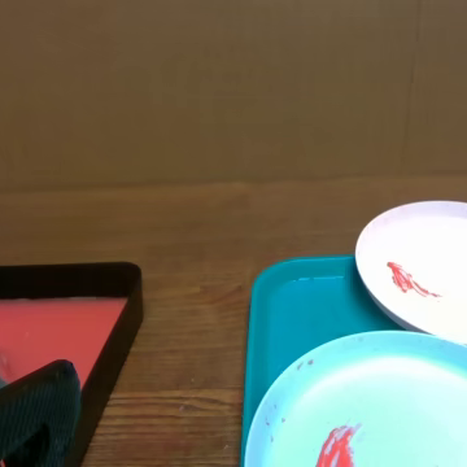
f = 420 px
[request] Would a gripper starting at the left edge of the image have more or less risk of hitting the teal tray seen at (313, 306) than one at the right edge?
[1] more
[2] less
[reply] 2
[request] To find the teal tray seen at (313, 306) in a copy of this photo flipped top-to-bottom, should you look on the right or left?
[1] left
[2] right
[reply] 2
